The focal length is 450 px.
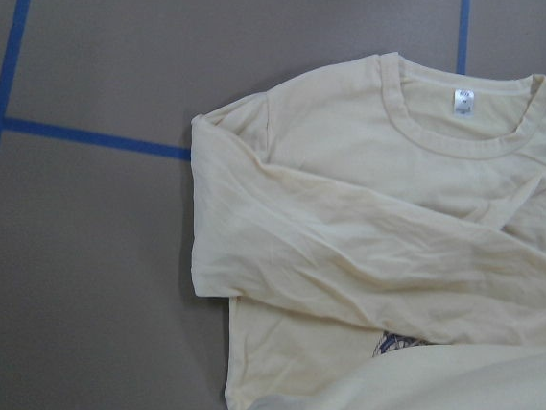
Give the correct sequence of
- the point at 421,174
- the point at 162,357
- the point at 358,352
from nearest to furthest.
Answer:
the point at 162,357 → the point at 358,352 → the point at 421,174

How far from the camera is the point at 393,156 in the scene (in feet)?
1.35

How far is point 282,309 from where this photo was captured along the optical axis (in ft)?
1.24

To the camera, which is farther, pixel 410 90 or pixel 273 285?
pixel 410 90

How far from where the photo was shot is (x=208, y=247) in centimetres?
36.4

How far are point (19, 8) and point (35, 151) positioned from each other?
0.12 metres

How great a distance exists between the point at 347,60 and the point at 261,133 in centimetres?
11.2

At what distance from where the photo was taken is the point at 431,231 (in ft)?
1.35

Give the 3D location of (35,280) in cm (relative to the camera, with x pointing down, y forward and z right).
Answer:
(5.8, 34.3, -18.3)

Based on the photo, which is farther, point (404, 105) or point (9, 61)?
point (404, 105)

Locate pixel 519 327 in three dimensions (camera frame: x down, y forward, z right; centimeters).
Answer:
(11.7, 42.0, 23.5)

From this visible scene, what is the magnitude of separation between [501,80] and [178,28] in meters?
0.32

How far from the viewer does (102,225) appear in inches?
14.09

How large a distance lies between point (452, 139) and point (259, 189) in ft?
0.64

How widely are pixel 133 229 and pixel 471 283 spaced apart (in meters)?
0.31

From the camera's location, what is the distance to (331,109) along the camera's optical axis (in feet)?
1.33

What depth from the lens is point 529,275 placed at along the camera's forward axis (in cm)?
43.1

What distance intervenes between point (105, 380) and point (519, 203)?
0.41 meters

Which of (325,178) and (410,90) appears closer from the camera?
(325,178)

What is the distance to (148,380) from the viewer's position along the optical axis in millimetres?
351

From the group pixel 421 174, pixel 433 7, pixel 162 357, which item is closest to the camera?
pixel 162 357

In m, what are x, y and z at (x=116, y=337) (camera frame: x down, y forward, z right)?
(0.104, 0.350, -0.123)

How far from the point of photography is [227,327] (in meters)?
0.37
